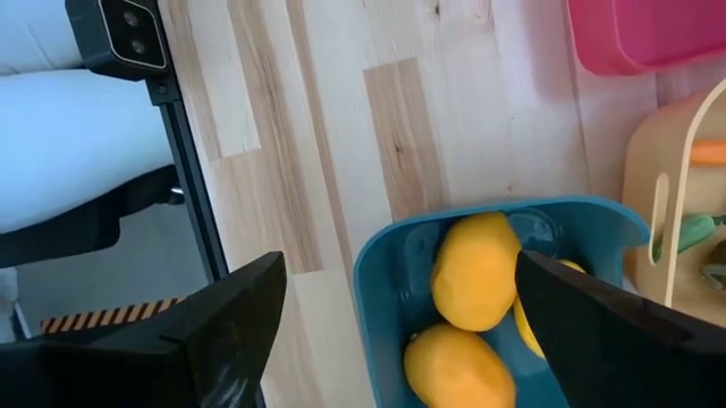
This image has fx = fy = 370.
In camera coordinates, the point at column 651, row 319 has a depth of 0.065 m.
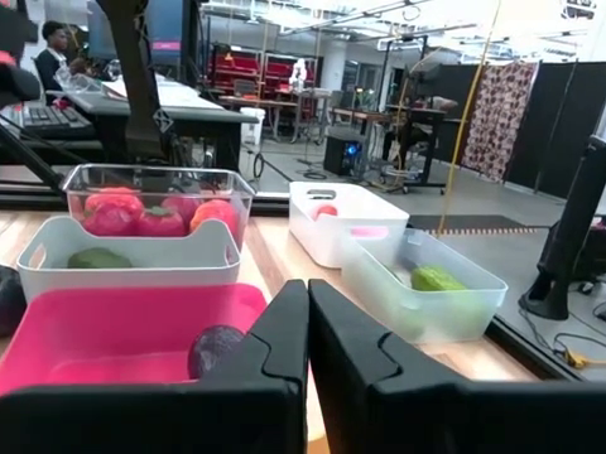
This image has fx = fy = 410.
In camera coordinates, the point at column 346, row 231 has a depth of 0.604 m.
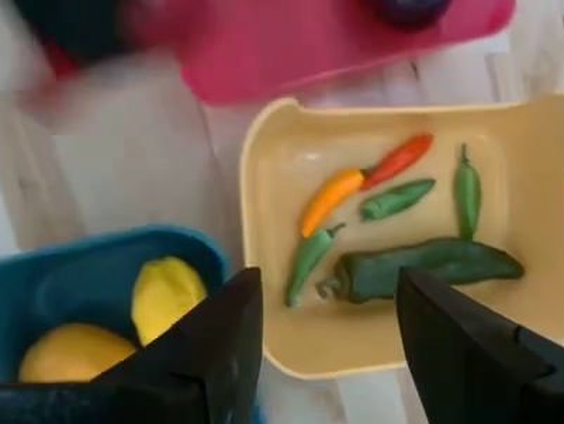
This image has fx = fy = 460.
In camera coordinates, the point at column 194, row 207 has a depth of 0.300 m.
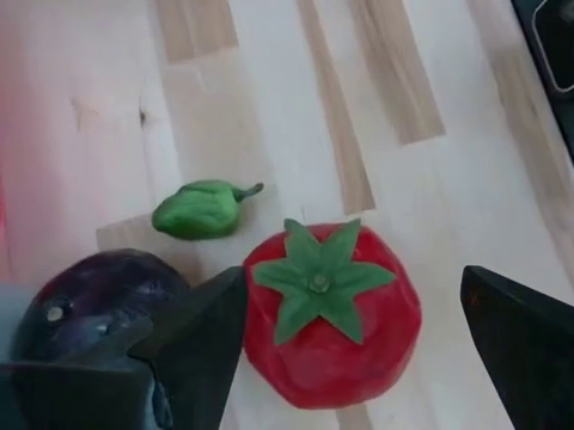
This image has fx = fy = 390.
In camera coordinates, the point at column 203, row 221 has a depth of 0.172 m.
